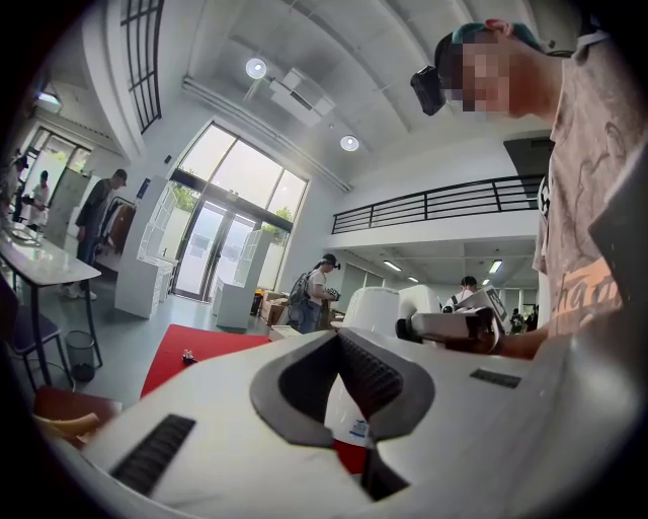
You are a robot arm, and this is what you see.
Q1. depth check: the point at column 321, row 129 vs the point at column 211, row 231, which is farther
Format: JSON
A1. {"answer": "point at column 321, row 129"}

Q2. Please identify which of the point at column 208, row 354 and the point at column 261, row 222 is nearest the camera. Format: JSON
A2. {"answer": "point at column 208, row 354"}

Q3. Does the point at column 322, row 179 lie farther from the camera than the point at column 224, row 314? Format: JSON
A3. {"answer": true}

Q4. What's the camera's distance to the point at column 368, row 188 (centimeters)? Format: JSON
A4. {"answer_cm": 433}

